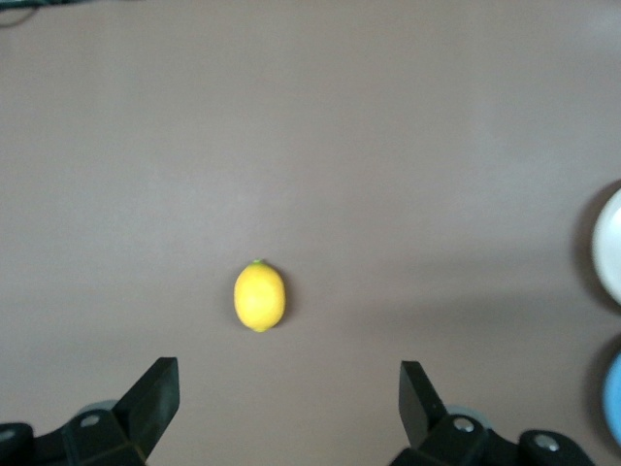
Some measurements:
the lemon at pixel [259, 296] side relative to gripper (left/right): Left.
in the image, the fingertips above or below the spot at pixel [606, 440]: Above.
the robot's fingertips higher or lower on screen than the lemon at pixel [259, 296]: Lower.
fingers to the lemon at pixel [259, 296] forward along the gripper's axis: 0.302 m.
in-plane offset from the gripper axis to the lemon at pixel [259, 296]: Left 0.057 m and down 0.038 m.
